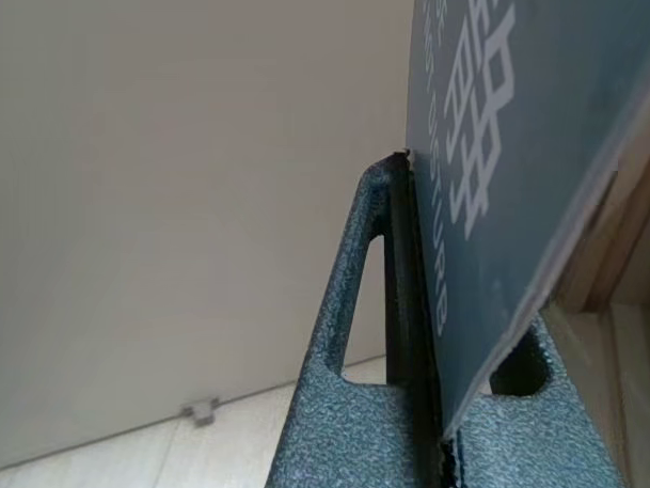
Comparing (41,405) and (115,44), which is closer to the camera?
(115,44)

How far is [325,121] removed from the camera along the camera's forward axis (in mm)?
715

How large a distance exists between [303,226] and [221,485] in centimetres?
38.9

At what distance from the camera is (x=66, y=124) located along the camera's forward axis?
2.048ft

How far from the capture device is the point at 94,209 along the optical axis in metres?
0.701

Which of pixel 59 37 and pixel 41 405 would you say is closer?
pixel 59 37

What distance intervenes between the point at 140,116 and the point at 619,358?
0.740 metres

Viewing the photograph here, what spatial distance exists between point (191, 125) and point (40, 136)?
13.6cm

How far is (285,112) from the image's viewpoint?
690 millimetres

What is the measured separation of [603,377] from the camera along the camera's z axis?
39.54 inches

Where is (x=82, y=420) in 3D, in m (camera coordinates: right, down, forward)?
(-0.324, 0.236, 0.944)

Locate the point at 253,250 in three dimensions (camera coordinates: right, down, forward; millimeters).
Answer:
(-83, 7, 818)

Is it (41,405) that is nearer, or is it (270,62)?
(270,62)

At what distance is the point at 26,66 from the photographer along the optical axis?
57.4cm

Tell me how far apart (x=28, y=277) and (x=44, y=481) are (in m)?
0.371

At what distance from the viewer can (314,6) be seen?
618mm

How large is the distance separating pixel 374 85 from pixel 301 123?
0.084 metres

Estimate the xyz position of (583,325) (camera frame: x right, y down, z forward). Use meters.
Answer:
(0.410, 0.128, 1.080)

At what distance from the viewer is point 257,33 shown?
618 millimetres

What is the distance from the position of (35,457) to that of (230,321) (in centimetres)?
34.9

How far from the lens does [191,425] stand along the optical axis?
1.002 metres
